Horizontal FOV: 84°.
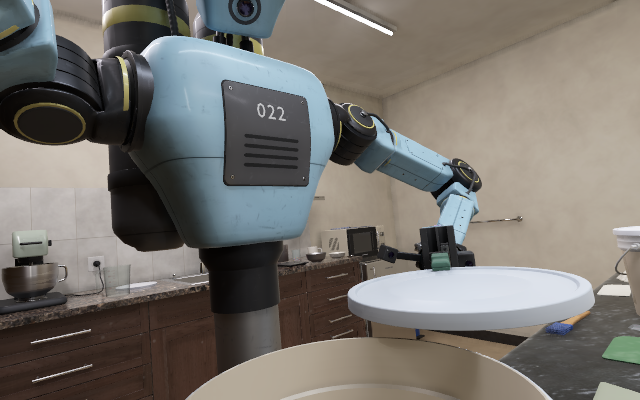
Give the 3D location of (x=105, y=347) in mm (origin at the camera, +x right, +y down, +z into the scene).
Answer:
(-953, 656, 1587)

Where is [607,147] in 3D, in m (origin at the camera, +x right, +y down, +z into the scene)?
(2.063, -0.377, 2.562)

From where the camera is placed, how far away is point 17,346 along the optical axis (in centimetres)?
140.4

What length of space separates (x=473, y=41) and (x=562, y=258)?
73.53 inches

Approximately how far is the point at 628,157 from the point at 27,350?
3582mm

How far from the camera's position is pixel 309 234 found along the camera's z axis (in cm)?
316.6

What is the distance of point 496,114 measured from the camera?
10.290 ft

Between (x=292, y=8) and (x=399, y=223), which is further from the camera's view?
(x=399, y=223)

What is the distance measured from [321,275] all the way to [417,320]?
7.395ft

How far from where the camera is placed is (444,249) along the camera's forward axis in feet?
1.635

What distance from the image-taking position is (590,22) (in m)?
2.623

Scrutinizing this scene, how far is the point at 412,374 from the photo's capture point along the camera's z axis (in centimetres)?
26.9

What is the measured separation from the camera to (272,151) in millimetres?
491

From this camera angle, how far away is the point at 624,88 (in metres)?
2.486

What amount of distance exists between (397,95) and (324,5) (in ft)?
6.079

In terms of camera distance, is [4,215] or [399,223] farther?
[399,223]

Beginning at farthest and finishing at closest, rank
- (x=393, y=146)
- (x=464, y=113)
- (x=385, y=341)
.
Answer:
(x=464, y=113), (x=393, y=146), (x=385, y=341)

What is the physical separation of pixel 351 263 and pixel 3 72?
8.053ft

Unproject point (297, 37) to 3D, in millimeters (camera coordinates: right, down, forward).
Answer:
(-165, -1190, 2615)

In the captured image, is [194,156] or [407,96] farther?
[407,96]

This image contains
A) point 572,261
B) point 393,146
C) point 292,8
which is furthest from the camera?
point 572,261

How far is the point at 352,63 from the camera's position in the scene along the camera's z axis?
122.79 inches

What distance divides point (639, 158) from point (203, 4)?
9.968 ft
